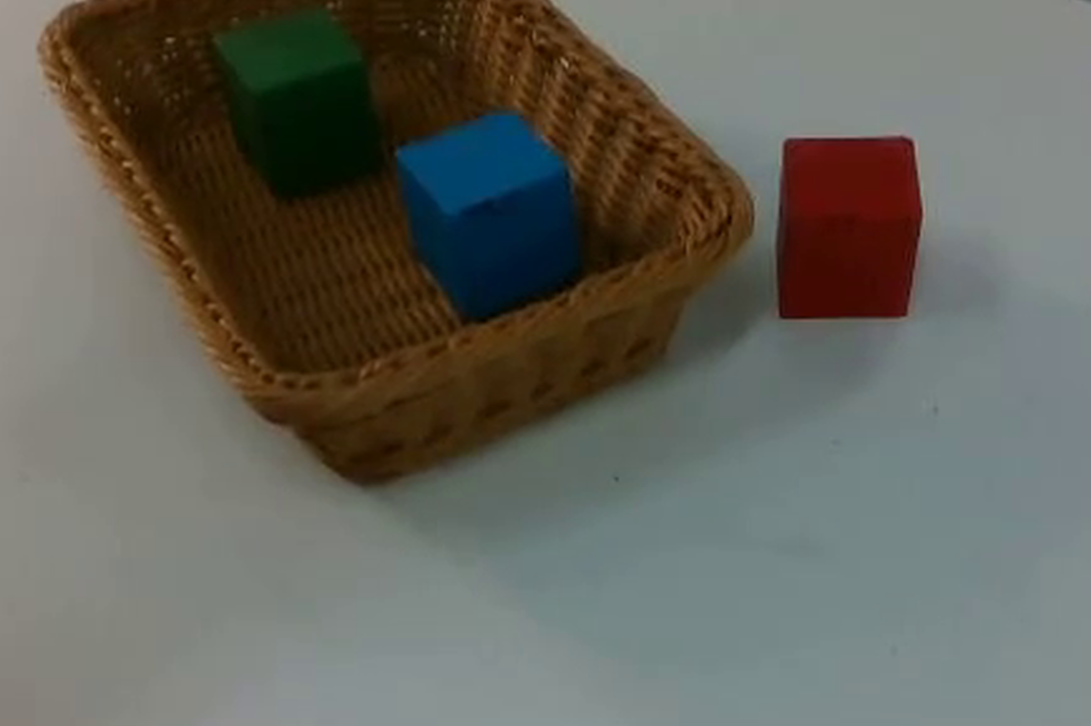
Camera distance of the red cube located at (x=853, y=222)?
0.56 metres
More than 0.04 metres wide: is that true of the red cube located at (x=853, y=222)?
yes
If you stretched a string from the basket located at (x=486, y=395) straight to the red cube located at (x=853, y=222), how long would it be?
0.15 metres
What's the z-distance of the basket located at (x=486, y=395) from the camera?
0.53 metres
